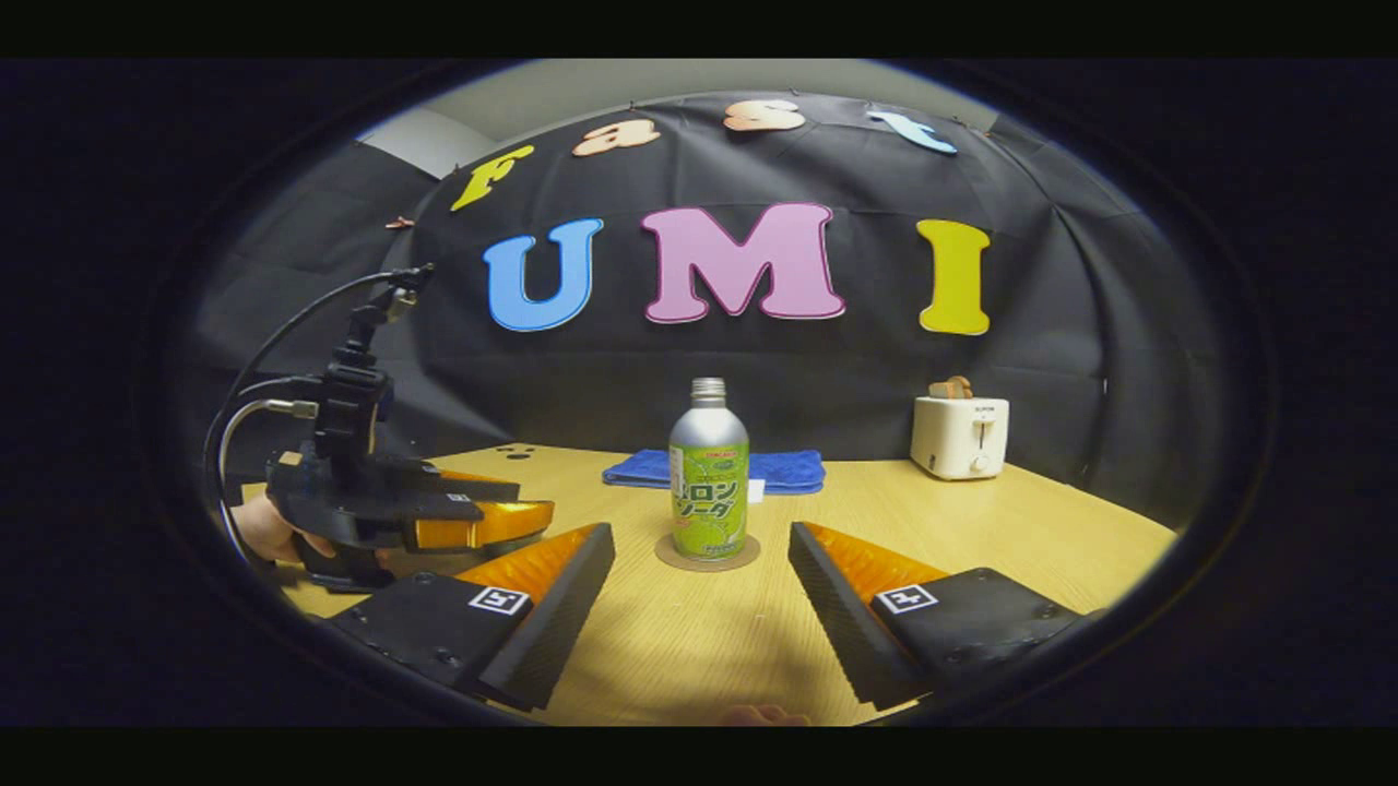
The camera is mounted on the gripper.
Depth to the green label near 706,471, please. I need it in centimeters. 25.9 cm
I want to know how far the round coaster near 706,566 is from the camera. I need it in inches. 10.8 in
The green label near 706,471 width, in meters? 0.061 m
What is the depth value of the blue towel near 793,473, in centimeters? 49.1 cm
